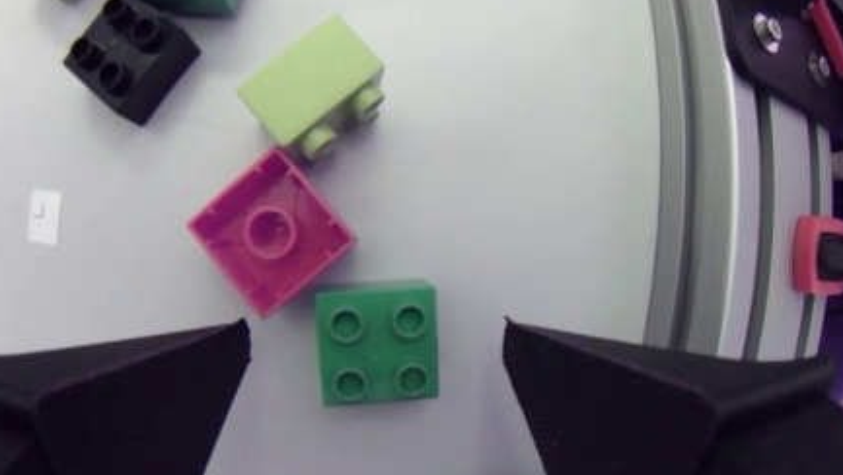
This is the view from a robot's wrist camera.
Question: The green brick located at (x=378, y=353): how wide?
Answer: Looks like 31 mm.

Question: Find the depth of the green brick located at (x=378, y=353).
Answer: Roughly 111 mm from the viewpoint.

